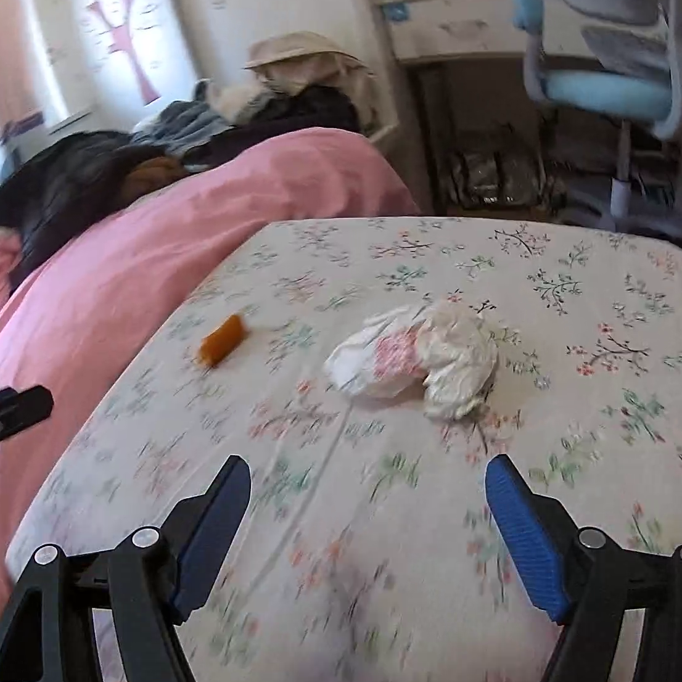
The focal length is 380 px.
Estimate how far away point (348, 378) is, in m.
0.228
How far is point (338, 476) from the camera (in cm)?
20.1
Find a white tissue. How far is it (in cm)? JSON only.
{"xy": [438, 346], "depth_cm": 20.9}
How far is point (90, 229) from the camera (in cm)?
66.1
